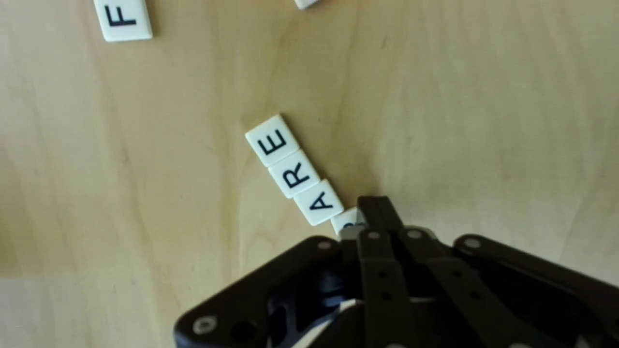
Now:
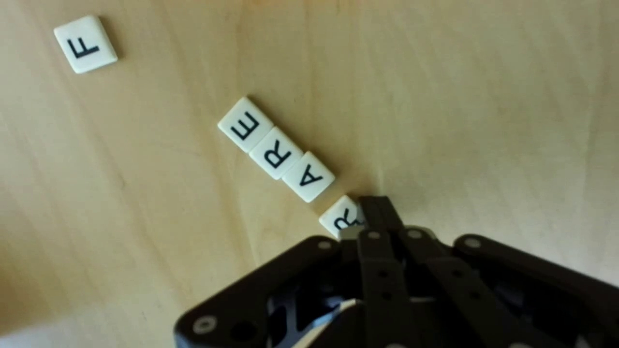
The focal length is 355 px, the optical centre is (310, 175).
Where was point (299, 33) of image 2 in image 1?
[340, 59]
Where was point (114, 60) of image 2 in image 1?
[148, 37]
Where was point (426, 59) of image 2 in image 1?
[452, 114]
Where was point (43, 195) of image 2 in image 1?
[39, 151]
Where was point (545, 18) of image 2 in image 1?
[568, 104]
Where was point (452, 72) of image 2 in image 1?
[473, 132]
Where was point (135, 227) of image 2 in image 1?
[127, 204]
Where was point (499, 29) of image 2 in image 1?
[525, 104]
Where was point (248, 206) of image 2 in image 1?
[246, 209]
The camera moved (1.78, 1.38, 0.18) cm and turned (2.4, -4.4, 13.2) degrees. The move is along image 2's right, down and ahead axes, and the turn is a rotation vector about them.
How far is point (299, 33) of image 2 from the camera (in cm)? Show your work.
In image 1: (340, 59)
Lens distortion: small
With the camera's turn undone = (340, 59) rotated by (-2.4, 4.4, -13.2) degrees = (341, 68)
Shift in x = 341 - 299 = 42 px
Pixels from centre = 341 - 310 = 31 px
Depth = (focal length × move right - pixels from centre × move ahead) / shift = (355 × 1.78 - 31 × 0.18) / 42 = (631.9 - 5.58) / 42 = 626.32 / 42 = 14.9 cm
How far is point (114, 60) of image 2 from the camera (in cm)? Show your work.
In image 1: (148, 37)
Lens distortion: small
With the camera's turn undone = (148, 37) rotated by (-2.4, 4.4, -13.2) degrees = (158, 93)
Shift in x = 158 - 114 = 44 px
Pixels from centre = 158 - 310 = -152 px
Depth = (focal length × move right - pixels from centre × move ahead) / shift = (355 × 1.78 - (-152) × 0.18) / 44 = (631.9 - (-27.36)) / 44 = 659.26 / 44 = 15.0 cm
